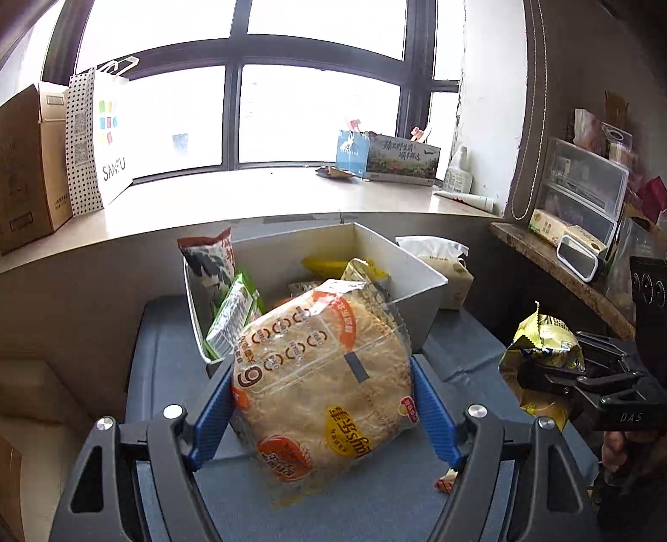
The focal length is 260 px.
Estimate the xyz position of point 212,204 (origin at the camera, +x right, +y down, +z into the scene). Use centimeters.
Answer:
(-23.8, -13.4, 46.9)

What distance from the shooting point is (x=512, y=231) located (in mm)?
609

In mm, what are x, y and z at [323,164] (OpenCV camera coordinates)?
(-36, -414, 965)

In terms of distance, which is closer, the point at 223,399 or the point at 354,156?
the point at 223,399

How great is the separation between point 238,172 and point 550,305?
4.895 feet

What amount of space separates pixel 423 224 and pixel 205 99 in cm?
82.6

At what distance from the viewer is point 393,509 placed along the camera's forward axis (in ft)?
0.552

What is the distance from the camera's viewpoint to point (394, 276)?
0.396m

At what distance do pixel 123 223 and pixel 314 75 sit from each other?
0.838 metres

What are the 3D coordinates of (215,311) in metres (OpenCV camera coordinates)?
(-0.138, 0.047, 0.284)

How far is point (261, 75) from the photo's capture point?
28.54 inches

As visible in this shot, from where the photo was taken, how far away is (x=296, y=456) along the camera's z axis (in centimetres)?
8.0

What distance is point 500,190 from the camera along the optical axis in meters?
0.665

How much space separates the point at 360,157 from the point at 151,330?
742mm

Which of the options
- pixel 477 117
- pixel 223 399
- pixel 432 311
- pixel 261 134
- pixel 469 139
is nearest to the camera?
pixel 223 399

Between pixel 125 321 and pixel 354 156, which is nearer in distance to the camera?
pixel 125 321

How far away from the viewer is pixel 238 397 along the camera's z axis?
89mm

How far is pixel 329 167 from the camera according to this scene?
72.5 cm

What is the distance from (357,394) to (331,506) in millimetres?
188

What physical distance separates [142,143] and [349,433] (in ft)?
3.421

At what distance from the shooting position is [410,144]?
77.7cm

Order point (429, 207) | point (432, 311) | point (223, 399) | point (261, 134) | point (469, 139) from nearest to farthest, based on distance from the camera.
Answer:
point (223, 399)
point (432, 311)
point (429, 207)
point (469, 139)
point (261, 134)

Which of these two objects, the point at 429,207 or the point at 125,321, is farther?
the point at 429,207
